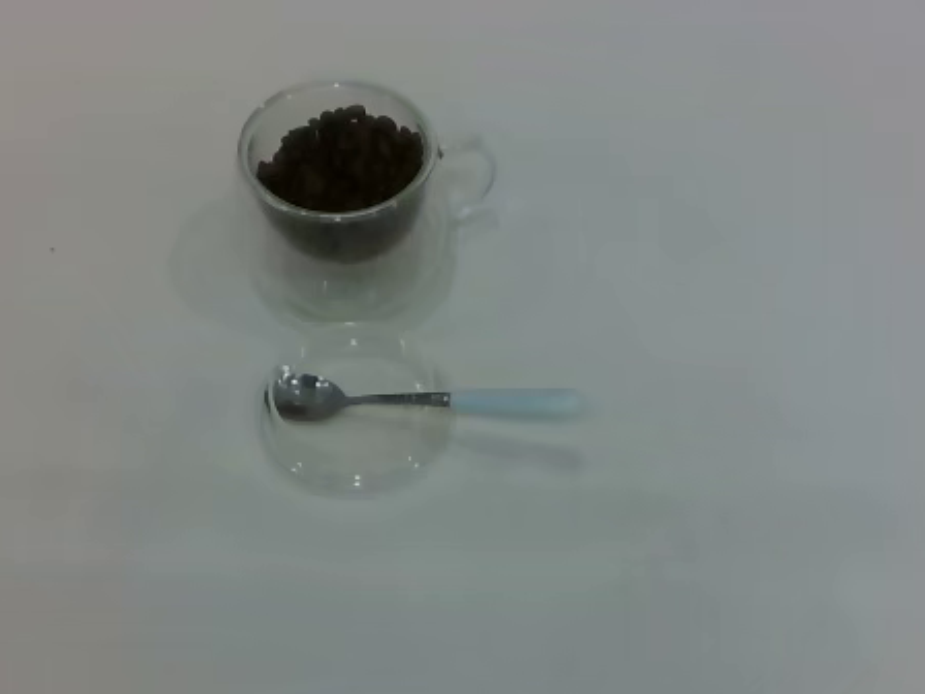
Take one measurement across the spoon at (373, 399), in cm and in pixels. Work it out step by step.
True size ~ 13.6 cm
Edge pixels: (269, 391), (568, 415)
Apparent size = sqrt((568 - 269)**2 + (415 - 391)**2) = 300 px
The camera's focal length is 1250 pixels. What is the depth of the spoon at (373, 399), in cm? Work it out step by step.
Distance = focal length * true size / apparent size = 1250 * 13.6 / 300 = 56.7 cm
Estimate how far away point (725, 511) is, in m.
0.548
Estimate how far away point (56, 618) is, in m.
0.519
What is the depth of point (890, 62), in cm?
70.1
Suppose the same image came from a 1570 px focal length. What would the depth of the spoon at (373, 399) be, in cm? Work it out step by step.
Distance = focal length * true size / apparent size = 1570 * 13.6 / 300 = 71.2 cm
